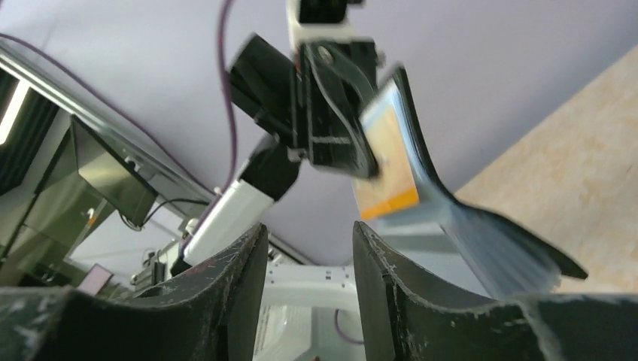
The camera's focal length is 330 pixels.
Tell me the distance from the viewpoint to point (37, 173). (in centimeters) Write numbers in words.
Three hundred seventy-five centimetres.
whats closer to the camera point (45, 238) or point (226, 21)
Point (226, 21).
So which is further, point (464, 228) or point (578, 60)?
Point (578, 60).
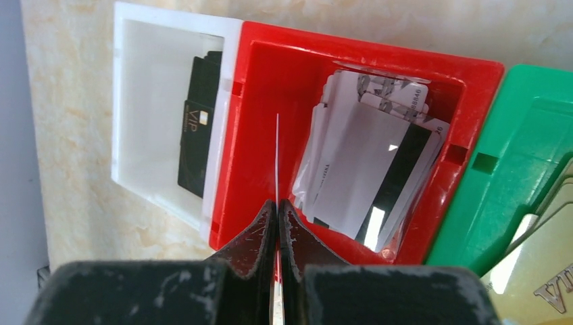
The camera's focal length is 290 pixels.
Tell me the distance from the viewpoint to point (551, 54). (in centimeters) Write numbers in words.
Fifteen centimetres.
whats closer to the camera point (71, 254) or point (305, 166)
Point (305, 166).
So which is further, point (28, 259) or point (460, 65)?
Point (28, 259).
